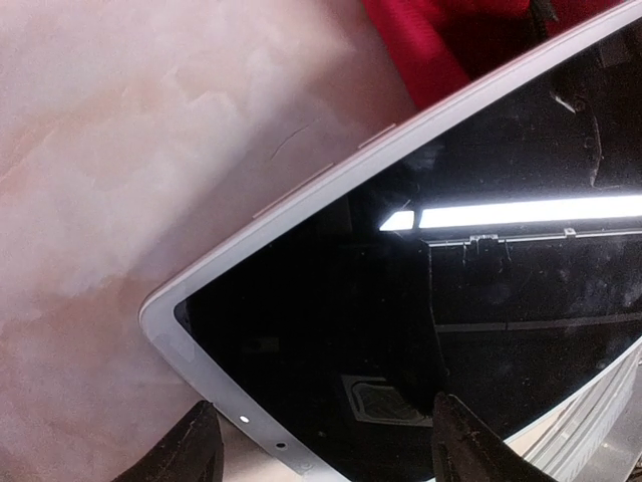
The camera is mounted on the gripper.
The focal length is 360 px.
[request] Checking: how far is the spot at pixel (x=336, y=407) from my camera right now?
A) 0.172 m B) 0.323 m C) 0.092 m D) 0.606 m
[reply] C)
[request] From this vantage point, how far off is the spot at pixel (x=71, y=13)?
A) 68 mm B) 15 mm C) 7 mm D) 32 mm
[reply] A)
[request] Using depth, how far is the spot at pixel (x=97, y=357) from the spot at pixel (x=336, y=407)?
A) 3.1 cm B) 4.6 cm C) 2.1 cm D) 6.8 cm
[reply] D)
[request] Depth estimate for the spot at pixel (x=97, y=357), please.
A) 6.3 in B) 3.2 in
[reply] B)
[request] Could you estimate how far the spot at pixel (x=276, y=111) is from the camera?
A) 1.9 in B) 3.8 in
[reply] B)
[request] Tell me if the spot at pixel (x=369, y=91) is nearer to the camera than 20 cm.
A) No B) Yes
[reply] B)
